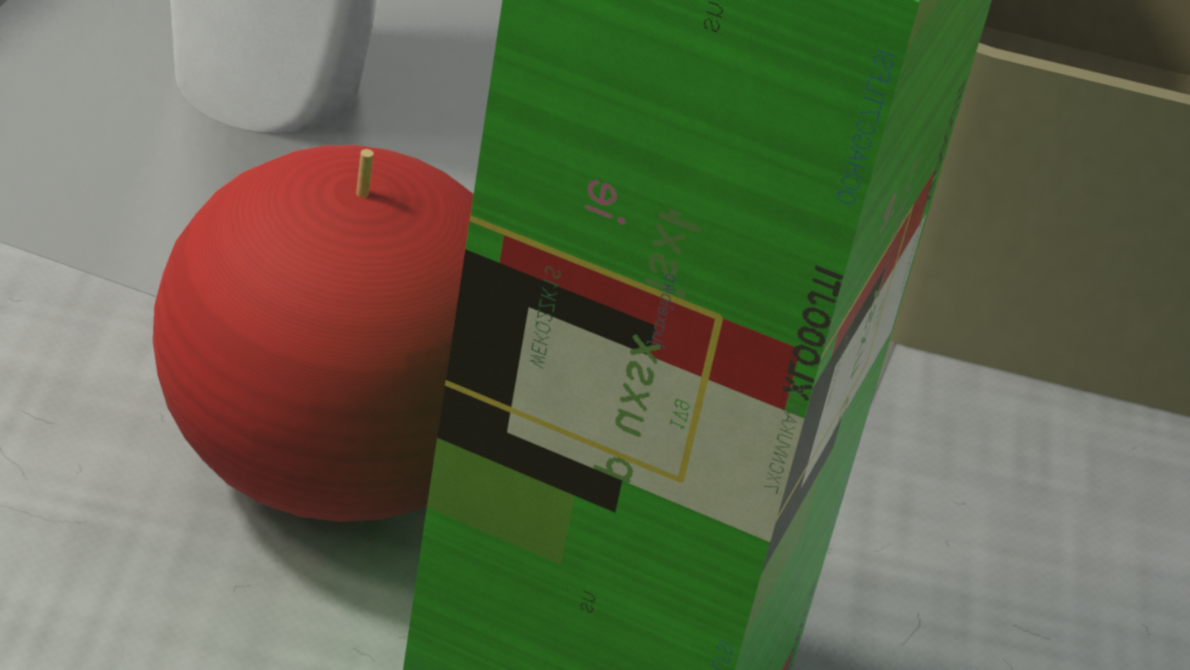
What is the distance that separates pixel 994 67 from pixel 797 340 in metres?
0.187

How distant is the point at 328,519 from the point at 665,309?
5.60 inches

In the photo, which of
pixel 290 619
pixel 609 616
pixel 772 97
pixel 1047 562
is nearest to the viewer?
pixel 772 97

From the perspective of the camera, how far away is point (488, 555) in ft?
1.439

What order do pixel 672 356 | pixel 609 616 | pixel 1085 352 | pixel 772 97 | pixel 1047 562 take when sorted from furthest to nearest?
1. pixel 1085 352
2. pixel 1047 562
3. pixel 609 616
4. pixel 672 356
5. pixel 772 97

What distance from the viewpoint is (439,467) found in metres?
0.431

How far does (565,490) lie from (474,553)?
0.027m

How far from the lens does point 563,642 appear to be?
443mm

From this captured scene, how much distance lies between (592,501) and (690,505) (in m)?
0.019

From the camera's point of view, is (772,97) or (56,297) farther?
(56,297)

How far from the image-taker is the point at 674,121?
0.369 m

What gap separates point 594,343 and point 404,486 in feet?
0.358

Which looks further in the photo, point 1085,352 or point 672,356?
point 1085,352

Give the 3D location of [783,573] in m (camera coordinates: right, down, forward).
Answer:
(0.034, 0.043, 0.442)

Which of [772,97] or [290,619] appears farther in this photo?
[290,619]

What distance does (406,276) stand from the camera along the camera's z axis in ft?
1.594

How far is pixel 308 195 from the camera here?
1.622ft

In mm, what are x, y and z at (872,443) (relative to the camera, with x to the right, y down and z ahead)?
(65, 25, 575)

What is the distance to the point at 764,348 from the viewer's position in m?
0.387

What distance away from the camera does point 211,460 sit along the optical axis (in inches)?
19.81

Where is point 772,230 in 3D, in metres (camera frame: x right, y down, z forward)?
(0.027, -0.016, 0.373)

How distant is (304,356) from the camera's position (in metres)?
0.480

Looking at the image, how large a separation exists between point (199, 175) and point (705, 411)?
24.9 centimetres
